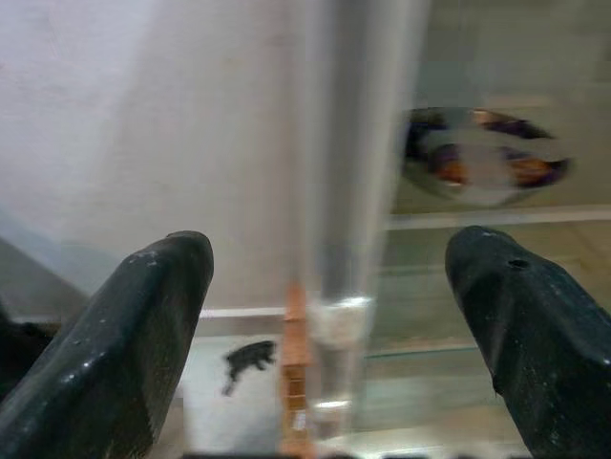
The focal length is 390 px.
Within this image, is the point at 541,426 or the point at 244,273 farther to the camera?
the point at 244,273

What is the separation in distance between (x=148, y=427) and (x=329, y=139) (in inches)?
5.90

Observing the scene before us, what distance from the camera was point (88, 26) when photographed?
513 millimetres

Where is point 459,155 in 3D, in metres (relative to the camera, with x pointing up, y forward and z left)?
(0.063, 0.344, -0.133)

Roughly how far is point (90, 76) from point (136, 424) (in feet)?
2.026

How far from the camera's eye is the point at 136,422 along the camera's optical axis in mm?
64

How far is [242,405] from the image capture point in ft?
2.675

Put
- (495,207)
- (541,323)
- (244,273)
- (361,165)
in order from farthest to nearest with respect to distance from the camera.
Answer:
(244,273), (495,207), (361,165), (541,323)

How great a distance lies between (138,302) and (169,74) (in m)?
0.570

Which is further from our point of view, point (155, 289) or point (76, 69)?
point (76, 69)

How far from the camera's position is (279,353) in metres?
0.884

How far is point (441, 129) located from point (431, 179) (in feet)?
0.257

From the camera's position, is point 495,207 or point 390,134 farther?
point 495,207

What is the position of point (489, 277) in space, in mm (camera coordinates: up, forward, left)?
(-11, 80, -37)

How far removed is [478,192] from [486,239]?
0.826ft

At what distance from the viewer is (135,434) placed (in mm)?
64

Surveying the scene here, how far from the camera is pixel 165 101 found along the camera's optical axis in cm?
58.0

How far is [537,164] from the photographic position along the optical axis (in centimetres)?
34.1

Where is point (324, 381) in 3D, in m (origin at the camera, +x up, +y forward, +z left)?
(-0.126, 0.318, -0.012)

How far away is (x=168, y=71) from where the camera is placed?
55.4cm

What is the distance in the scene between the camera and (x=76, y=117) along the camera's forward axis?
1.933 ft

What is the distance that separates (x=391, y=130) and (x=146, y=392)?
0.510ft

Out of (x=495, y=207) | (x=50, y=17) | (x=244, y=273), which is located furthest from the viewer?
(x=244, y=273)
